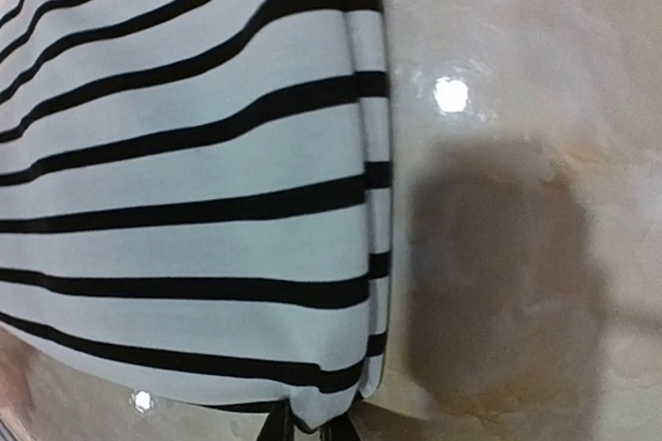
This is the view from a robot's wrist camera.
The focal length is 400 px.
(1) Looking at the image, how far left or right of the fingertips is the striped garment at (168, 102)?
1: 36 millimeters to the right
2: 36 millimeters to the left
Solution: 2: 36 millimeters to the left
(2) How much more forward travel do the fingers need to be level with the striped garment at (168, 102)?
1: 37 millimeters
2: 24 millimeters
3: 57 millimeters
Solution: 1: 37 millimeters
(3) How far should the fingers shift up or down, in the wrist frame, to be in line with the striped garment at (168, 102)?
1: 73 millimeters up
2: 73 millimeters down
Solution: 1: 73 millimeters up
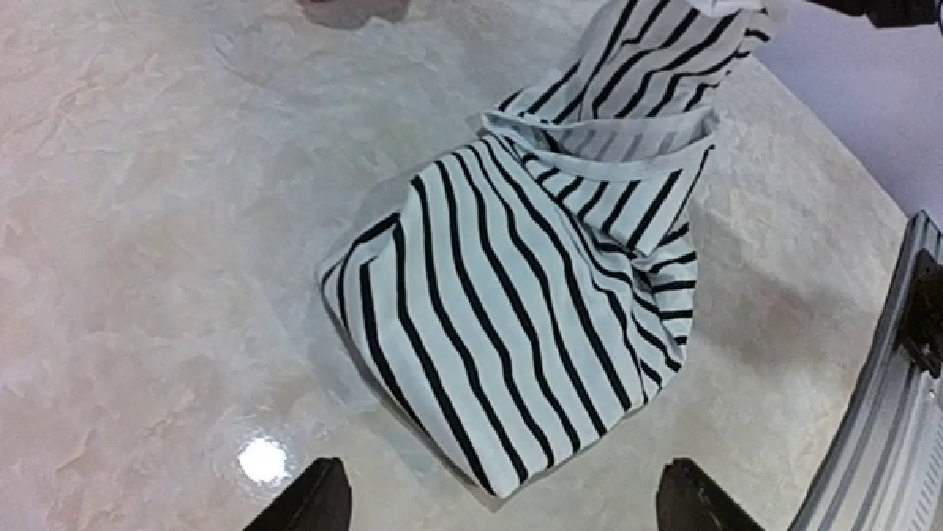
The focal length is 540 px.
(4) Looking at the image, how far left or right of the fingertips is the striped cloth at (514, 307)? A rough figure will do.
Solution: 6 millimeters to the right
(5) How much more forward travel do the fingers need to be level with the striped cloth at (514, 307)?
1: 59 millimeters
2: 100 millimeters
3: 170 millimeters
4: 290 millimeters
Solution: 3: 170 millimeters
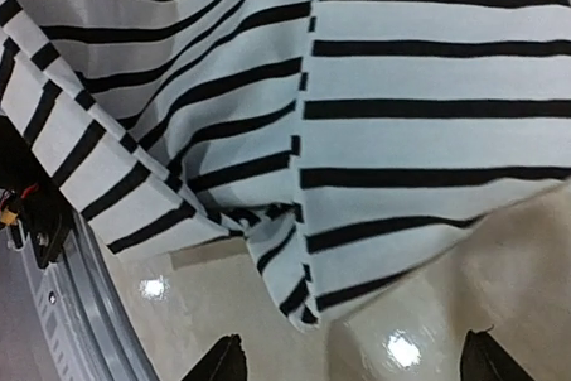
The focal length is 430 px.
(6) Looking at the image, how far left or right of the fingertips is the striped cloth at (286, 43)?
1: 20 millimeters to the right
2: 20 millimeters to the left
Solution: 2: 20 millimeters to the left
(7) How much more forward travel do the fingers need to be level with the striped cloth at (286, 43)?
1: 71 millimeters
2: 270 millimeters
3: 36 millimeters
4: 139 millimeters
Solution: 1: 71 millimeters
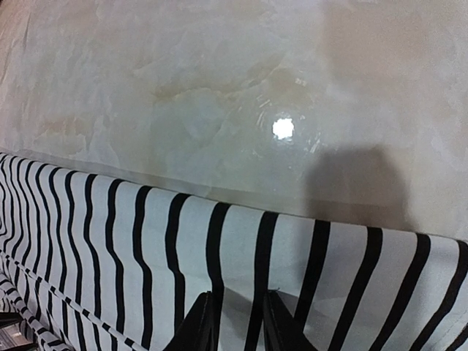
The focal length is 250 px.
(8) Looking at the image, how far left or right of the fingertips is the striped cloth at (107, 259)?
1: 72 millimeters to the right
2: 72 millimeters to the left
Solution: 2: 72 millimeters to the left
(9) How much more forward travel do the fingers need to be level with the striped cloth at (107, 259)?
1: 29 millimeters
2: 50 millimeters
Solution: 1: 29 millimeters
